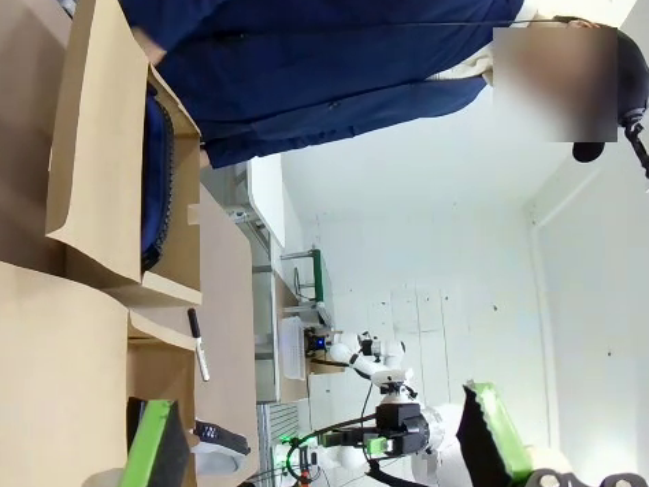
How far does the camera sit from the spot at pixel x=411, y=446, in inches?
I'd estimate 27.3 in.
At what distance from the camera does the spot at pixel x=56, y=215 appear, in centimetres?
The depth is 29.5 cm.
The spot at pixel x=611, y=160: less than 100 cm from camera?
no
